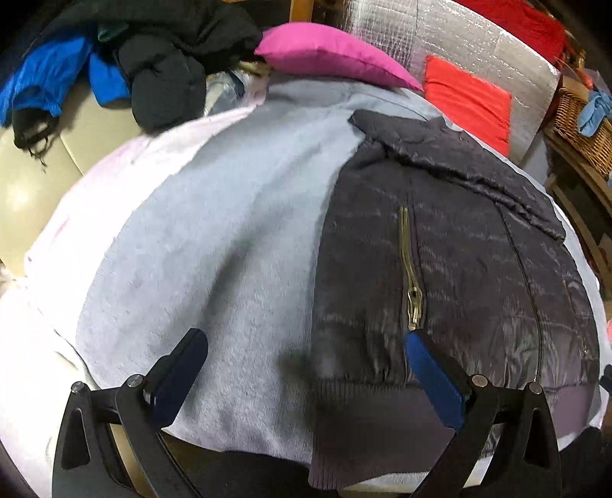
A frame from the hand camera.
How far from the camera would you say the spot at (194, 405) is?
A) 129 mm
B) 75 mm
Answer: A) 129 mm
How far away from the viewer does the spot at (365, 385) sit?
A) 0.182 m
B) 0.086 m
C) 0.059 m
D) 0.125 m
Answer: D) 0.125 m
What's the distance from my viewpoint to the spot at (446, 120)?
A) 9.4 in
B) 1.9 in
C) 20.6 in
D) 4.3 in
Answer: C) 20.6 in
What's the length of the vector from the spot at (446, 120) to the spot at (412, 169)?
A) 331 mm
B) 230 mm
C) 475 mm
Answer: C) 475 mm
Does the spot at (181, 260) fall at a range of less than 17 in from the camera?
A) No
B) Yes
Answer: B) Yes
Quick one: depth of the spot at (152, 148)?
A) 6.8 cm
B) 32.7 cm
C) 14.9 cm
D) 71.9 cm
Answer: B) 32.7 cm
